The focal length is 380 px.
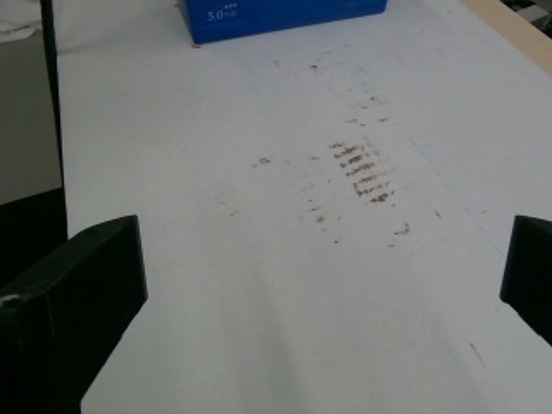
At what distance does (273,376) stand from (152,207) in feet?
0.519

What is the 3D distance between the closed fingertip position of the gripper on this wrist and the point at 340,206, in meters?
0.194

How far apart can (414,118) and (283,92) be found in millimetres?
133

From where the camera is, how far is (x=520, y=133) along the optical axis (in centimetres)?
34.9

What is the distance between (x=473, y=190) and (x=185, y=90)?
11.31 inches

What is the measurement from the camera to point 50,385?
61 millimetres

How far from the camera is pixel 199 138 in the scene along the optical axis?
344mm

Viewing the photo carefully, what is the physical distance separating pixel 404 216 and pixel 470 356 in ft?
0.359

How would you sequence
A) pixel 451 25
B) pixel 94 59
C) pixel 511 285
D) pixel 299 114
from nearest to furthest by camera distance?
pixel 511 285 < pixel 299 114 < pixel 94 59 < pixel 451 25

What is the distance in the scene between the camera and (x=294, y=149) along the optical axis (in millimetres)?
336

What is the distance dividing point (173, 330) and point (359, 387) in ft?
0.405

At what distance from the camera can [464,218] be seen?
296 millimetres

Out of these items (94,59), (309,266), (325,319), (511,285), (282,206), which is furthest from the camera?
(94,59)

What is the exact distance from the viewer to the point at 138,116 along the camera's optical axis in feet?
1.180

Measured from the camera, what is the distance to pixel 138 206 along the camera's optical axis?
30.2cm

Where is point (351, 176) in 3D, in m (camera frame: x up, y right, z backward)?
(0.026, 0.064, -0.319)

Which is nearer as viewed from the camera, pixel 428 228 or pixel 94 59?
pixel 428 228

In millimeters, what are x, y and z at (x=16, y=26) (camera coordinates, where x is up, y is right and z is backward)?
(748, -1075, -1582)

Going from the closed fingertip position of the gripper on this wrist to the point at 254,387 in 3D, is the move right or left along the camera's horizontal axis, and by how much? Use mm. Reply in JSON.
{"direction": "left", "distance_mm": 26}

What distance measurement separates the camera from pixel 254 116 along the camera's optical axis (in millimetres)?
360

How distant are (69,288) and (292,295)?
0.204 metres

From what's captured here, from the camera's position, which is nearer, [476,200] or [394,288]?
[394,288]

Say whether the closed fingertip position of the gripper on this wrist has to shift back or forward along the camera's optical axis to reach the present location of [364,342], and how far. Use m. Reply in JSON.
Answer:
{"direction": "forward", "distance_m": 0.130}

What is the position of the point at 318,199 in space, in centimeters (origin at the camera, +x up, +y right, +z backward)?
(0.6, 3.5, -30.6)

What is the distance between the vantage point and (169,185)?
1.030 ft

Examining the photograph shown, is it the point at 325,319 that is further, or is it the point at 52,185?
the point at 52,185

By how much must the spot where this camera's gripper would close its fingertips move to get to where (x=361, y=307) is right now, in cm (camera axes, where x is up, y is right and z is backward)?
(-6.3, 4.6, -14.2)
